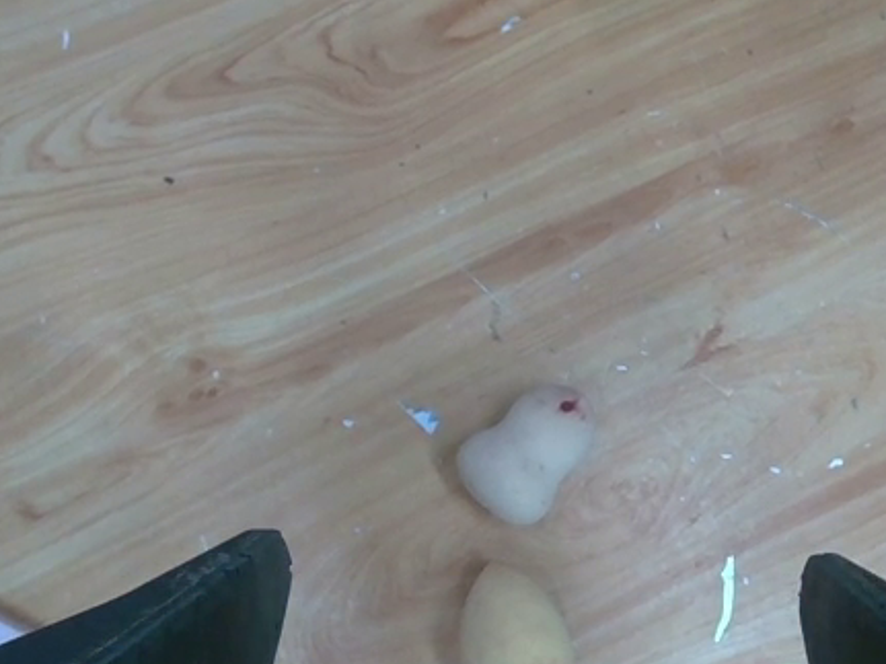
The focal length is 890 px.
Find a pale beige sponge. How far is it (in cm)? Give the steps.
Location: (514, 644)
Endpoints: (460, 651), (563, 622)
Size in pixels = sqrt((563 - 460)**2 + (651 - 622)**2) = 107 px
Physical size ~ 3.7 cm
Distance from the camera = focal length * physical size / size in pixels = 890 * 3.7 / 107 = 30.8 cm
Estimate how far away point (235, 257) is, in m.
0.328
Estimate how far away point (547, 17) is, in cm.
35.0
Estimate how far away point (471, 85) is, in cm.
34.5
